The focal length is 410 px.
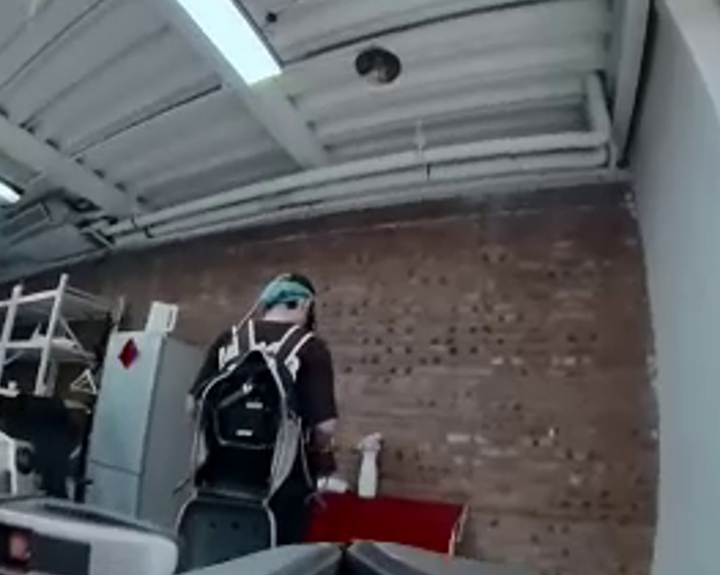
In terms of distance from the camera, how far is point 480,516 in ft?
6.123

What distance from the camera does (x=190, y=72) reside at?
7.398 ft

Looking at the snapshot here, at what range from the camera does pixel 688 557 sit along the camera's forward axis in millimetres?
1103

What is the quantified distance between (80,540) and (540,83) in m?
2.635

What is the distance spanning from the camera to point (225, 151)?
296.5 centimetres

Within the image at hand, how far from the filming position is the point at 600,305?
2.045 meters

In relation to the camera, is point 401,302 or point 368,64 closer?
point 368,64

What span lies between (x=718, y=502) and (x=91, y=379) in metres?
3.584

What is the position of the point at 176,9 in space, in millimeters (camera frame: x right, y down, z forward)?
(-788, -1239, 1583)

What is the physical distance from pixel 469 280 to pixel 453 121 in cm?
101.5

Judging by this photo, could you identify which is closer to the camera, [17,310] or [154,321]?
[154,321]

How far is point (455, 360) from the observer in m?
2.234

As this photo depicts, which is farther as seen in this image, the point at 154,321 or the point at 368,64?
the point at 154,321

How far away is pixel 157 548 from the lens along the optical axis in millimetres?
173

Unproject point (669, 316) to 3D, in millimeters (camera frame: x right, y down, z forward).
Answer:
(1422, 102, 1659)

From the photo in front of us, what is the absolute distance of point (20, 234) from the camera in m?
3.541

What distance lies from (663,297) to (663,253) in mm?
207

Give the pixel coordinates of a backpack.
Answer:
(261, 412)
